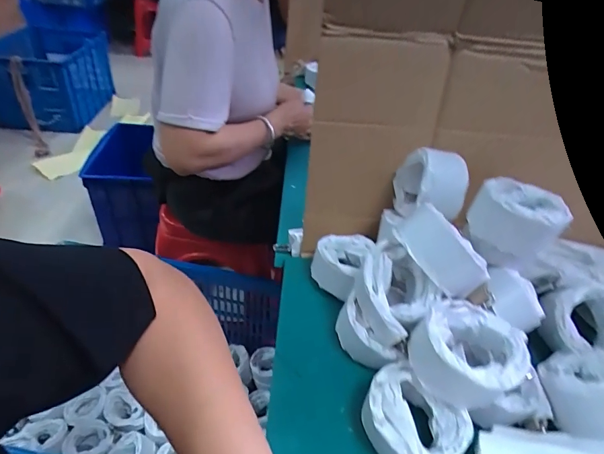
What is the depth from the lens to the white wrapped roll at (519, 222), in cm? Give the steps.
Edge pixels: (466, 218), (573, 218)
Real size parallel to the image plane ≈ 12.7 cm
Apparent size = 573 - 466 = 107 px
Focal length ≈ 380 px
Depth = focal length × real size / apparent size = 380 × 12.7 / 107 = 45.1 cm
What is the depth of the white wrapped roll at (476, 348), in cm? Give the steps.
Edge pixels: (418, 323), (518, 386)
Real size parallel to the image plane ≈ 11.4 cm
Apparent size = √((518 - 418)² + (386 - 323)²) = 118 px
Depth = focal length × real size / apparent size = 380 × 11.4 / 118 = 36.7 cm
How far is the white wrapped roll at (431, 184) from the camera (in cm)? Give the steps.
Edge pixels: (392, 184), (469, 184)
Real size parallel to the image plane ≈ 9.6 cm
Apparent size = 469 - 392 = 77 px
Depth = focal length × real size / apparent size = 380 × 9.6 / 77 = 47.4 cm
